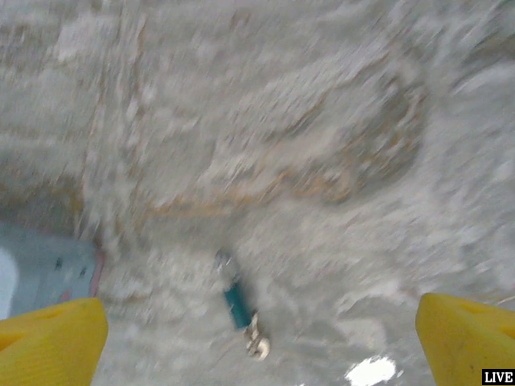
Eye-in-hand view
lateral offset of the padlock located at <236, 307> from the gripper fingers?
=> 0.015 m left
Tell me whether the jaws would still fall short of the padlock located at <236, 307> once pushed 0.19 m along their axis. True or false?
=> false
